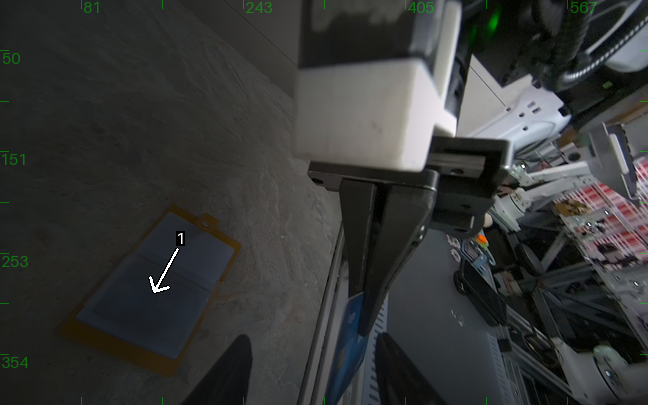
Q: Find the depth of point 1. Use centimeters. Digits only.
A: 24.6
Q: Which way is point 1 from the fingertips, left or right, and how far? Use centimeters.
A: left by 16.9
